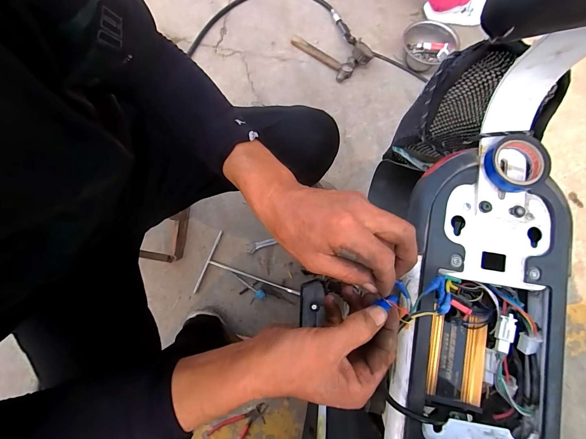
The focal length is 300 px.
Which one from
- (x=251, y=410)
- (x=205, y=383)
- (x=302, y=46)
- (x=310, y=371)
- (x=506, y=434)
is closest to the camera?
(x=310, y=371)

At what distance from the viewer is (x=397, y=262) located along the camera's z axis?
26.2cm

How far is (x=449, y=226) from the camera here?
0.318 metres

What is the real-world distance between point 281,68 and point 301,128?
0.757 metres

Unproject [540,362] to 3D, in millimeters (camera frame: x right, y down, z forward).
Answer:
(251, 146, 305)

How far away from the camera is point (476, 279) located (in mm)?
312

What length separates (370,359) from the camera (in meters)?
0.246

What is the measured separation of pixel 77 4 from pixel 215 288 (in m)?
0.737

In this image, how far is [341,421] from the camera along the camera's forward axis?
1.533 ft

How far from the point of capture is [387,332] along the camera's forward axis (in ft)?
0.830

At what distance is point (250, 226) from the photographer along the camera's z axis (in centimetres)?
91.0

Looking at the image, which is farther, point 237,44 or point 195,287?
point 237,44

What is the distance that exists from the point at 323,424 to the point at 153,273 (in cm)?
61.3

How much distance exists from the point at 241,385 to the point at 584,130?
130.6cm

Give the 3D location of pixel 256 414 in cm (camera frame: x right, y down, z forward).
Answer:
(-9.3, 50.4, 77.6)

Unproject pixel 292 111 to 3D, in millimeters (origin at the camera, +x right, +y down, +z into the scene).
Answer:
(-1, -160, 445)

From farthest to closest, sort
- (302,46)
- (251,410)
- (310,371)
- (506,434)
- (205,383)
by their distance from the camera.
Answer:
(302,46) → (251,410) → (506,434) → (205,383) → (310,371)

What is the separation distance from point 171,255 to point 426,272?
2.438 feet

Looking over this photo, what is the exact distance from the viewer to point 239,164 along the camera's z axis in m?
0.289

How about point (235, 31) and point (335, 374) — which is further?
point (235, 31)

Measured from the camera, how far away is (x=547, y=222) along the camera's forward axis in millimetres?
315

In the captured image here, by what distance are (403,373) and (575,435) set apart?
0.839 m
